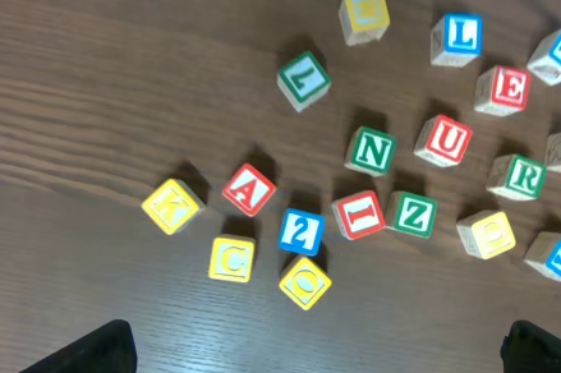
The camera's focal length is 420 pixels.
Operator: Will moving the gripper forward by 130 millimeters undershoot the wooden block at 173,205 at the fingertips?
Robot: Yes.
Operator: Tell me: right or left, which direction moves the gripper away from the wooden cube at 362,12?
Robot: Left.
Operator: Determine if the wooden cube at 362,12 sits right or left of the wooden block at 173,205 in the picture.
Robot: Right.
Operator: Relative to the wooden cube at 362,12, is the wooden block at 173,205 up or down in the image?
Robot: Down.
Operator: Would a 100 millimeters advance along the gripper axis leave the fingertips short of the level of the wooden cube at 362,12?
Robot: Yes.
